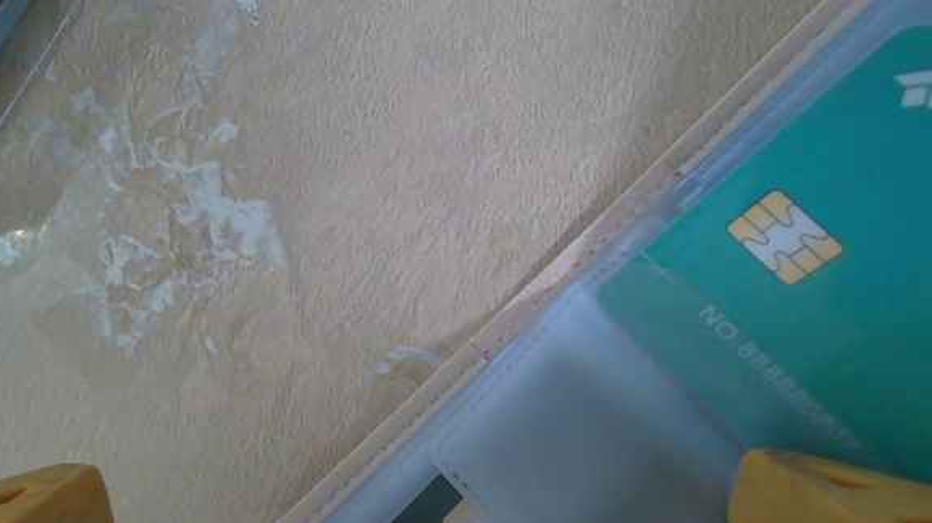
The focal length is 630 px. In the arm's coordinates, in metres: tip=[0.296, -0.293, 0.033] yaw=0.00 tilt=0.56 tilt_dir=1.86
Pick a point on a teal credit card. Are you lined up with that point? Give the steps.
Teal credit card: pixel (803, 210)
Going straight down, the gripper lands at: (425, 465)
Gap right in the image ≈ 0.054 m
Gap up in the image ≈ 0.040 m
Image right, in the arm's axes = (cos(yaw), sin(yaw)) = (cos(0.00), sin(0.00)) = (1.000, 0.000)
Image up, in the arm's axes = (-sin(yaw), cos(yaw)) = (0.000, 1.000)
Move = gap right · image right + gap up · image up = 0.054 · (1.000, 0.000) + 0.040 · (0.000, 1.000) = (0.054, 0.040) m
Target = tip + move = (0.296, -0.293) + (0.054, 0.040) = (0.350, -0.253) m
Distance to move = √(0.054² + 0.040²) = 0.067 m
Lined up (within 0.02 m)? 0.067 ≥ 0.02, so no
